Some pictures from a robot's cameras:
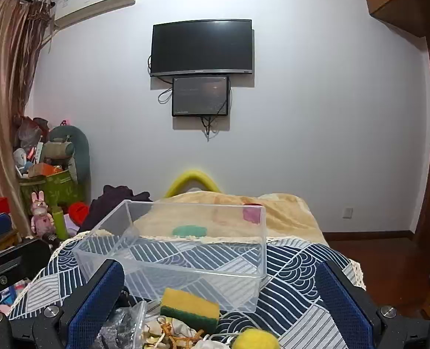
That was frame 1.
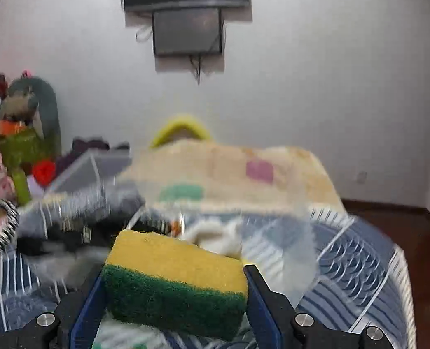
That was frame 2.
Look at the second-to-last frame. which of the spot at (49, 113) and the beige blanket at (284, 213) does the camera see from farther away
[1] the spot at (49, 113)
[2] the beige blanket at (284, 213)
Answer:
1
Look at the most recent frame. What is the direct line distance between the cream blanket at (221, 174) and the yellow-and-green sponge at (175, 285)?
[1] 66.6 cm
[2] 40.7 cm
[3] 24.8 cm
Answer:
1
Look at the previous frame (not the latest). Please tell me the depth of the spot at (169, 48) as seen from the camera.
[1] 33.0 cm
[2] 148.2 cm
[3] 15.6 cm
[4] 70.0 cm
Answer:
2
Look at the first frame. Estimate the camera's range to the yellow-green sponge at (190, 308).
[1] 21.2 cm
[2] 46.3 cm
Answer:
1
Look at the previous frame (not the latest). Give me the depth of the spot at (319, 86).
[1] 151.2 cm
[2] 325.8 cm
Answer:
1
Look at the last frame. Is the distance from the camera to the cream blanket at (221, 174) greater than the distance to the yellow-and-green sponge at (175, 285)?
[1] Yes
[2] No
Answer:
1
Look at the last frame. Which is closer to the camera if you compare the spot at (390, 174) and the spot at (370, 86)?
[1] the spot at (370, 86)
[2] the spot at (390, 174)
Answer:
1
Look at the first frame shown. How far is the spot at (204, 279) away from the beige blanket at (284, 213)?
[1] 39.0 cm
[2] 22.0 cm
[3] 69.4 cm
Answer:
3
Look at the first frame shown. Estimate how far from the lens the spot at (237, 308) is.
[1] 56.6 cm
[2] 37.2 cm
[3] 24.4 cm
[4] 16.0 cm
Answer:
3
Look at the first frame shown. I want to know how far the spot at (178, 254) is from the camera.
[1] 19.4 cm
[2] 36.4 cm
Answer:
2
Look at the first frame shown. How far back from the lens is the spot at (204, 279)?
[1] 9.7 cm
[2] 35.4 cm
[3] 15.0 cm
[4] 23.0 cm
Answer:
4
